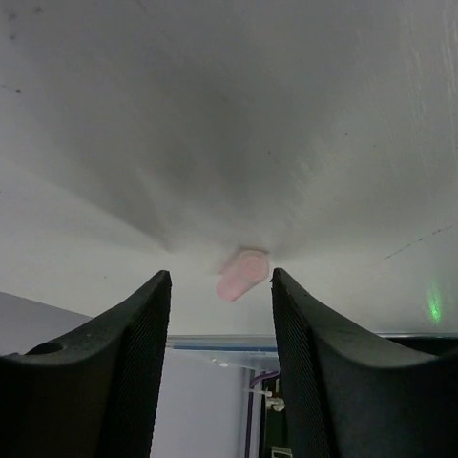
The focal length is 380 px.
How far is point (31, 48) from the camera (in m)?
0.07
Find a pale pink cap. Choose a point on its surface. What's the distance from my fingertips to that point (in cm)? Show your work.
Where the fingertips would meet: pixel (218, 277), depth ≈ 14.9 cm
Pale pink cap: pixel (248, 271), depth ≈ 14.9 cm
Ahead = object depth - fingertip depth = 14.9 - 14.9 = 0.0 cm
Right of the fingertips ≈ 1.2 cm
Down from the fingertips ≈ -0.2 cm
Straight-line distance = √(ahead² + right² + down²) = √(0.0² + 1.2² + (-0.2)²) = 1.2 cm
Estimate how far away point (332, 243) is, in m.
0.14
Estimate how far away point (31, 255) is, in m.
0.18
